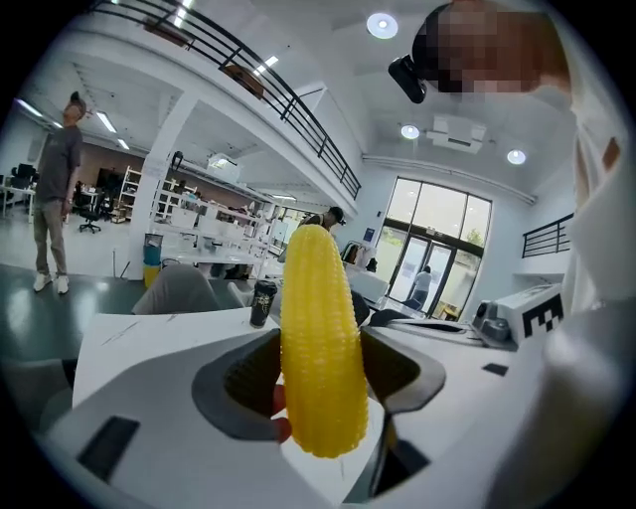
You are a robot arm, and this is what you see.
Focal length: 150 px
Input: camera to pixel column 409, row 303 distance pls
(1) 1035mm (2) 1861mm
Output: (2) 1861mm
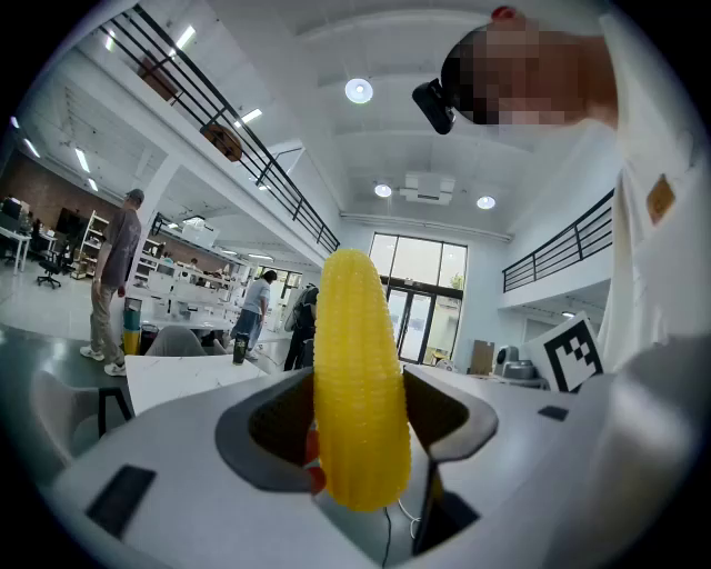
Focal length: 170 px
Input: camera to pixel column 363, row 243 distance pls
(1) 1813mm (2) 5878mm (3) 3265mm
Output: (2) 5878mm
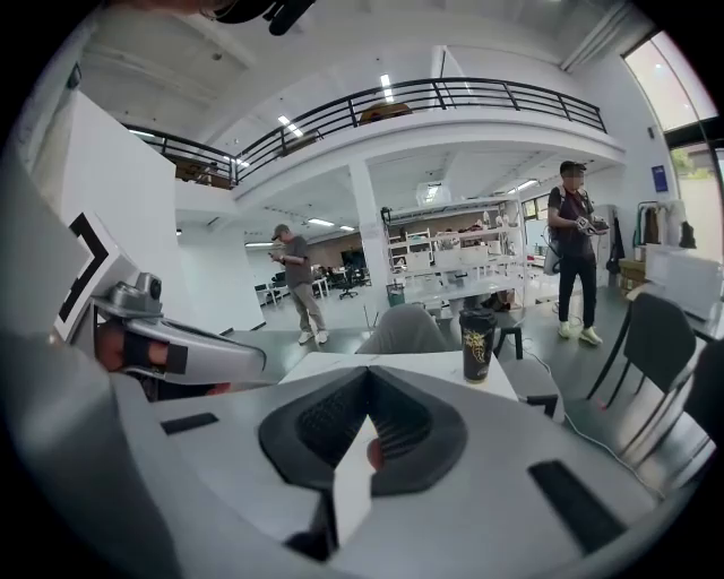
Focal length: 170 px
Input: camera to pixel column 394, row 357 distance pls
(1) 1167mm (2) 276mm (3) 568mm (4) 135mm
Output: (3) 568mm
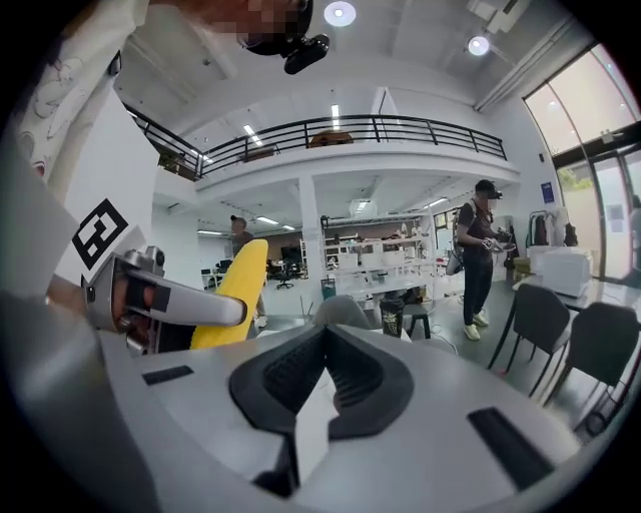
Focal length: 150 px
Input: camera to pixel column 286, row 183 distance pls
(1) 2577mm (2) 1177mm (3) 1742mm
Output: (1) 2577mm
